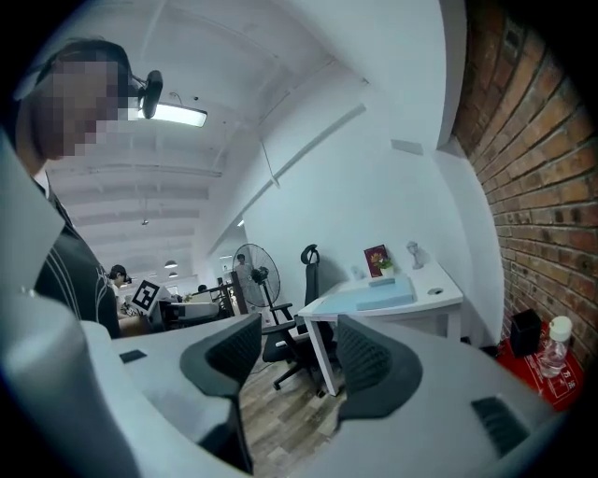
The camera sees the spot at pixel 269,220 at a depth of 1.80 metres.
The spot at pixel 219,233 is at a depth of 2.92 metres.
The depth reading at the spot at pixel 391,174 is 0.86 metres.
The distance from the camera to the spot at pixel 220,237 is 2.95 metres.
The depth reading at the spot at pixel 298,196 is 1.44 metres.
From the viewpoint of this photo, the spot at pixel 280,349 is 0.87 metres away.
